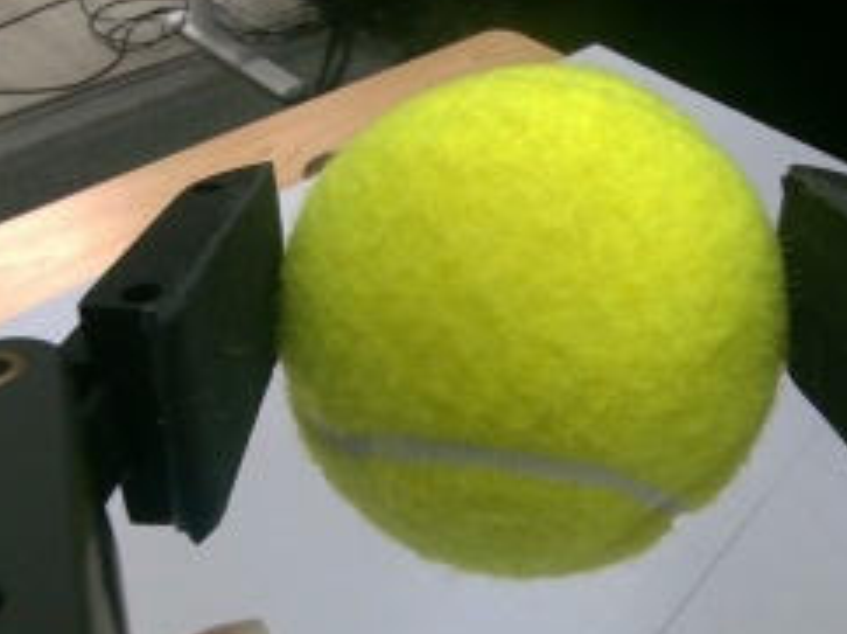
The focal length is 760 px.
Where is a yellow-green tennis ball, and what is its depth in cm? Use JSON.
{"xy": [533, 320], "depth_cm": 6.8}
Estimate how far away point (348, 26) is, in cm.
211.1
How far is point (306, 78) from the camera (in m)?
1.93
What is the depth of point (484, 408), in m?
0.07
